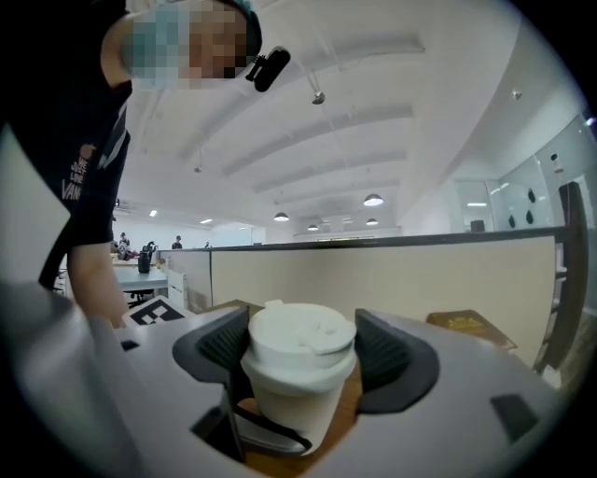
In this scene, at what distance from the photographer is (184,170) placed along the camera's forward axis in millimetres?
3205

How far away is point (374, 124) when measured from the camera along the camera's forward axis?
232.8cm

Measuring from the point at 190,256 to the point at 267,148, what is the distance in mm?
3355

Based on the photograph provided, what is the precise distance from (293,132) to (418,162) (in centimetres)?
301.4

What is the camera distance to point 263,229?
628.3 centimetres

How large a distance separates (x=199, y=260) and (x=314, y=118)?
128.00 inches

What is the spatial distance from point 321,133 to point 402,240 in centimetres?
329.6

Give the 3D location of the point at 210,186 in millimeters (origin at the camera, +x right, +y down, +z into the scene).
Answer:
(-3077, -1821, 4115)

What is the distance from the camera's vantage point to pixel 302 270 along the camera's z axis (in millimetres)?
514

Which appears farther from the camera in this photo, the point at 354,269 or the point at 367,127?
the point at 367,127

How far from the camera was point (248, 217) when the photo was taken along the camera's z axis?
5.57 meters

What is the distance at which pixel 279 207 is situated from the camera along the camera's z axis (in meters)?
6.30

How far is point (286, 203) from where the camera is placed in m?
5.84

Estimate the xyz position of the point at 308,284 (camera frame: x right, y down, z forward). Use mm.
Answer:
(26, 162, 500)

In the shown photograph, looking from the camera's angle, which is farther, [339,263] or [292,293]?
[292,293]

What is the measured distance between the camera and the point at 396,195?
4.68 m

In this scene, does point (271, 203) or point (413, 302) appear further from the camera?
point (271, 203)
